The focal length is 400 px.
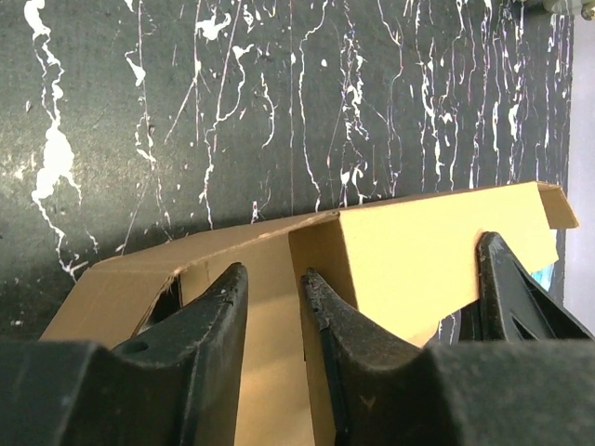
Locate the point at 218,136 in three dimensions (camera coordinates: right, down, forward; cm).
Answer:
(-4.0, -4.4, 20.1)

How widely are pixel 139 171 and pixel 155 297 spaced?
7.9 centimetres

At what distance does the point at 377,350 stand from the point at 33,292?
0.14 meters

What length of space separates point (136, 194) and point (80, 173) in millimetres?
24

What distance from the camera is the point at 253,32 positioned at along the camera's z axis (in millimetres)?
214

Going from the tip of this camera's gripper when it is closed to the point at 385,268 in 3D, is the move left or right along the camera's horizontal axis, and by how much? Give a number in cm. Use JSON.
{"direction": "right", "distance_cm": 4.2}

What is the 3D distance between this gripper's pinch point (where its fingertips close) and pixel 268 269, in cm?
7.8

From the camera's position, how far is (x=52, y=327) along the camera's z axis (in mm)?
143

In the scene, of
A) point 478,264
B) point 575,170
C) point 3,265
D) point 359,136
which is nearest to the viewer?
point 3,265

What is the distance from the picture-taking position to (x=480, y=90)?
0.41 m

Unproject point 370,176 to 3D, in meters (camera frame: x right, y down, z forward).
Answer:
(0.052, -0.033, 0.290)

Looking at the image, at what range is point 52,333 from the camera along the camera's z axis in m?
0.14

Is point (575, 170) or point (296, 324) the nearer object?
point (296, 324)

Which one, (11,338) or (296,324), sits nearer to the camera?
(11,338)

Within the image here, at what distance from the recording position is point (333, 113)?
0.26m

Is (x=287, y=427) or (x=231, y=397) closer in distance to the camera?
(x=231, y=397)

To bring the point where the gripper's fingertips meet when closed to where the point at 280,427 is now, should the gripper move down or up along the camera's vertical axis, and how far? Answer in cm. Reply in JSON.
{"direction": "down", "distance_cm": 10.3}

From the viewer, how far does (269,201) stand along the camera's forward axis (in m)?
0.23

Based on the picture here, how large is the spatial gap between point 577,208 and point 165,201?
70.0 cm

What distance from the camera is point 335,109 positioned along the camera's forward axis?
0.860 ft

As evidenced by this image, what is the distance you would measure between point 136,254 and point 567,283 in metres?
0.72

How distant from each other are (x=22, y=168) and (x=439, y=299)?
0.17m

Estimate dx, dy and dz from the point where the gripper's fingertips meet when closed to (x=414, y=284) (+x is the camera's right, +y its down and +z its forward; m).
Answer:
(0.054, 0.005, 0.007)

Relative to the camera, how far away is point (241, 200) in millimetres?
213

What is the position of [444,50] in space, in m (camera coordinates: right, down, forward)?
(0.129, -0.151, 0.358)

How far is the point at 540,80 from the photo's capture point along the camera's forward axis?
1.765 ft

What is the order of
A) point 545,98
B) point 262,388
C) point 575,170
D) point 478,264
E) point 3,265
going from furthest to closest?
point 575,170 > point 545,98 > point 262,388 > point 478,264 > point 3,265
